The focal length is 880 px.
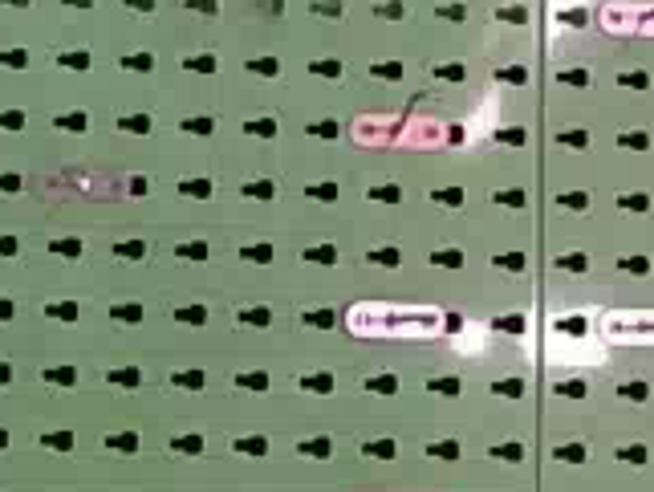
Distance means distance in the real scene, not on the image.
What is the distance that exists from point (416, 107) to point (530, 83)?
0.097 m

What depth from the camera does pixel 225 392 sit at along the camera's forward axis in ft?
2.299

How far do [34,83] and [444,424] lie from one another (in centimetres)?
43.6

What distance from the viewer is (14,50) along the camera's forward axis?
0.722 m

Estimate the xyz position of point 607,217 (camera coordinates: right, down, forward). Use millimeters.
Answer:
(230, -23, 737)

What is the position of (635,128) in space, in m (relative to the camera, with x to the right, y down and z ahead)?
(0.256, -0.097, 0.747)

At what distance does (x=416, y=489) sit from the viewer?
70.3cm

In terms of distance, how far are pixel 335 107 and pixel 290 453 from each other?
0.284 m

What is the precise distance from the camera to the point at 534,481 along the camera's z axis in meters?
0.710

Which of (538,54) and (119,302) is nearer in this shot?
(119,302)

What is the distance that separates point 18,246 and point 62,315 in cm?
6.8

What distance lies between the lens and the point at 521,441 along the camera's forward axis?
712 millimetres

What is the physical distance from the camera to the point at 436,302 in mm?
720

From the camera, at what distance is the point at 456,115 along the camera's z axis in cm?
73.8

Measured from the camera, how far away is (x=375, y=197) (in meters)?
0.741

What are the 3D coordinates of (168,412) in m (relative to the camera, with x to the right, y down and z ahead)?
(-0.128, 0.135, 0.696)

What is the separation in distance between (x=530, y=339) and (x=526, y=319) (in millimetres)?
17

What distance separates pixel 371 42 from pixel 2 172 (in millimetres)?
322

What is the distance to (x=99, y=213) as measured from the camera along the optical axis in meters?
0.709

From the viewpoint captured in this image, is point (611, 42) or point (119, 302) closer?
point (119, 302)

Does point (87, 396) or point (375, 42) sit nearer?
point (87, 396)
